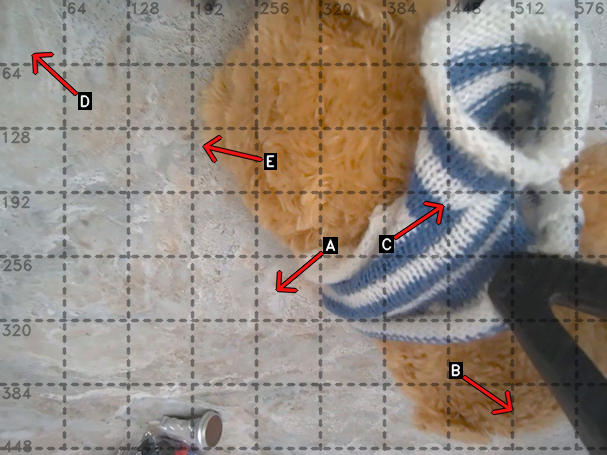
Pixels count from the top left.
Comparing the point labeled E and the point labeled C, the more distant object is the point labeled E.
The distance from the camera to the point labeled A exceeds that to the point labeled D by 0.082 metres.
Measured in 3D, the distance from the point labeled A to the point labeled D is 0.193 metres.
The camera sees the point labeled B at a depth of 0.148 metres.
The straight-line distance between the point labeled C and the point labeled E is 0.163 metres.
